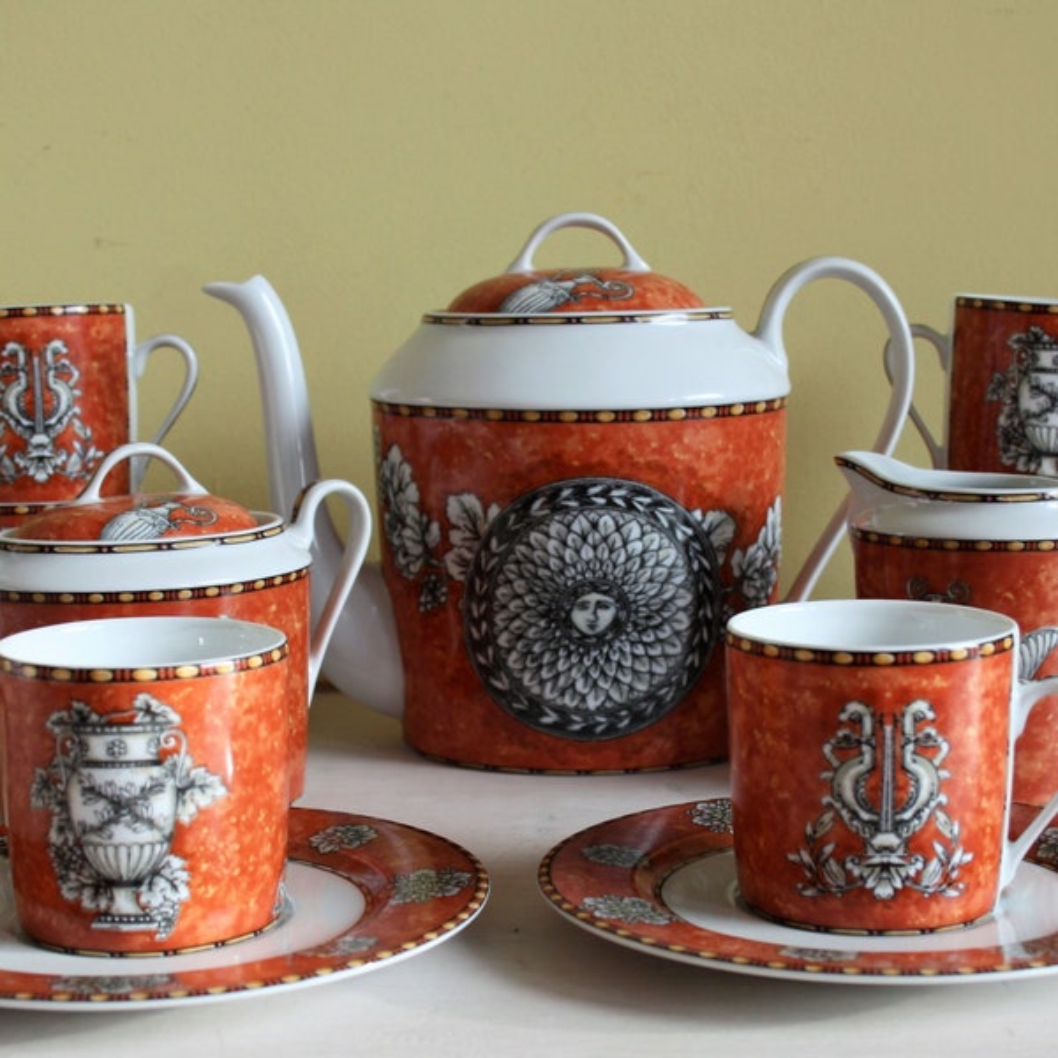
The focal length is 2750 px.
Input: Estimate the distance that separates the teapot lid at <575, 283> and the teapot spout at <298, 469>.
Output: 12.0 cm
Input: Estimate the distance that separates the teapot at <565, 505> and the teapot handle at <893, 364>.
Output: 14.0 cm
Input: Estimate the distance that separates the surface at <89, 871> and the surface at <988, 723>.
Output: 24.3 cm
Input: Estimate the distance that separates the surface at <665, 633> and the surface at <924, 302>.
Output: 24.5 cm
